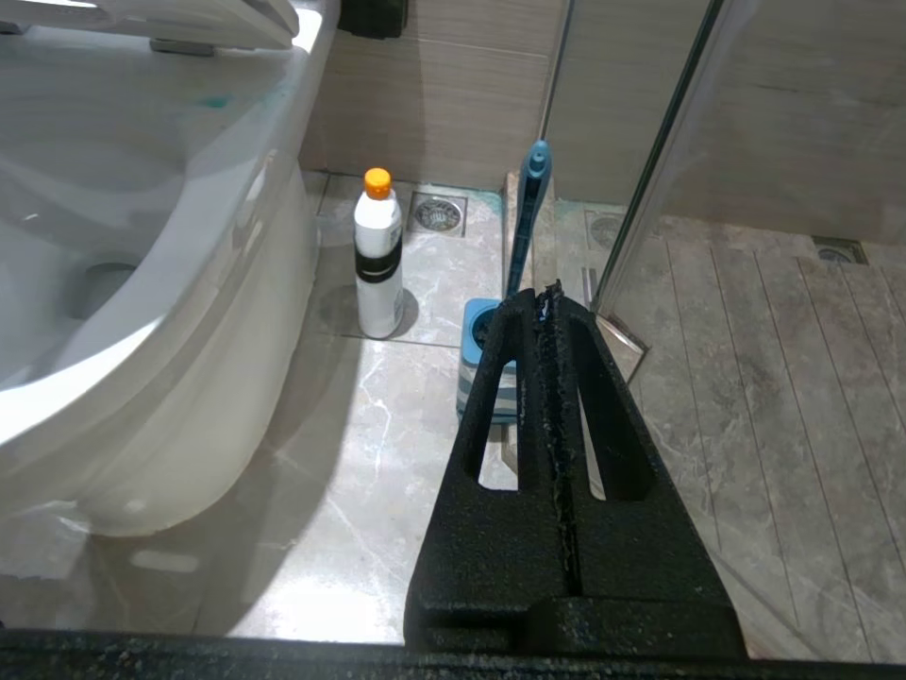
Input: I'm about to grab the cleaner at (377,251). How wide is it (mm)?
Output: Somewhere near 62 millimeters.
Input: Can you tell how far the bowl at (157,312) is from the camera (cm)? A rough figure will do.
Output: The depth is 43 centimeters.
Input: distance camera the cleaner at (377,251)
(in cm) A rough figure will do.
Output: Depth: 77 centimeters.
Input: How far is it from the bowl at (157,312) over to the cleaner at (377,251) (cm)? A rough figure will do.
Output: Straight line: 37 centimeters.
